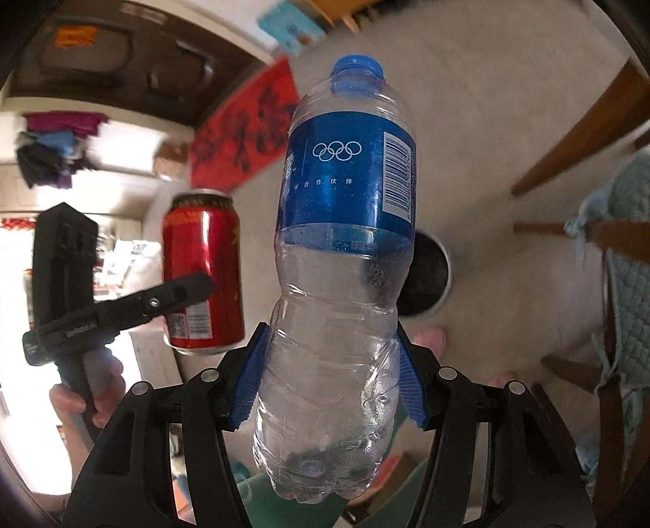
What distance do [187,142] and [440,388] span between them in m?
2.378

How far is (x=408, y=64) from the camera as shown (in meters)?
0.736

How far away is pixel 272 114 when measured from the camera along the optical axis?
1.168 m

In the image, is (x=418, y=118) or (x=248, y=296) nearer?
(x=418, y=118)

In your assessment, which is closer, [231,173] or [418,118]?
[418,118]

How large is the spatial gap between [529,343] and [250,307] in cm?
124.6

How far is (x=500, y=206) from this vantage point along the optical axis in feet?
2.059

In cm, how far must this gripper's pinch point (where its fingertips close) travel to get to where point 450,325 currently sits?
73.0

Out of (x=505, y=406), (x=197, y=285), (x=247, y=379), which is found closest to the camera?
(x=505, y=406)

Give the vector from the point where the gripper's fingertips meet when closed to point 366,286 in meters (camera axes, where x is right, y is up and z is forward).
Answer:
(0.013, 0.028, -0.029)

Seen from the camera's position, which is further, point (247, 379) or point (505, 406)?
point (247, 379)

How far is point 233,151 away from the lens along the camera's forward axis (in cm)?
136.5

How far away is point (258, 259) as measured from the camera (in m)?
1.208

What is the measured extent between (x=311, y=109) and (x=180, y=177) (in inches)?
92.49

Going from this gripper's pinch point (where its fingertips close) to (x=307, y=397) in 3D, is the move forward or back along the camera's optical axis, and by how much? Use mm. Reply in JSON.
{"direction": "back", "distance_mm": 33}

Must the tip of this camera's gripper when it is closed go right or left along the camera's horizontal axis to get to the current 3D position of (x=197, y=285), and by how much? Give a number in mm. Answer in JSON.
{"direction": "left", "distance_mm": 74}

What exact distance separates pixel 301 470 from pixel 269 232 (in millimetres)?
1127

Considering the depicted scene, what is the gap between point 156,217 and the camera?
88.69 inches

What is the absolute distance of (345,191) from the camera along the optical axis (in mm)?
93

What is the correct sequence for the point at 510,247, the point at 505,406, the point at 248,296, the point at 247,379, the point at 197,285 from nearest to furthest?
1. the point at 505,406
2. the point at 247,379
3. the point at 197,285
4. the point at 510,247
5. the point at 248,296

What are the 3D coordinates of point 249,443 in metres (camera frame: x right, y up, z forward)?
(-0.592, -1.290, 1.416)

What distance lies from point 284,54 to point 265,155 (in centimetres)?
74.2

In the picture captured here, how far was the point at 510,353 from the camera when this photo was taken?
0.614m

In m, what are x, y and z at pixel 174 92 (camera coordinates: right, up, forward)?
(-1.190, 1.324, 1.285)

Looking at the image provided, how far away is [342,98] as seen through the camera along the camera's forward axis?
0.321ft

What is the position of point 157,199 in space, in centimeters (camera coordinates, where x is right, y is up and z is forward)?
(-196.3, 75.8, 227.0)

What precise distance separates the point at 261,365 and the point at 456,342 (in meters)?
0.781
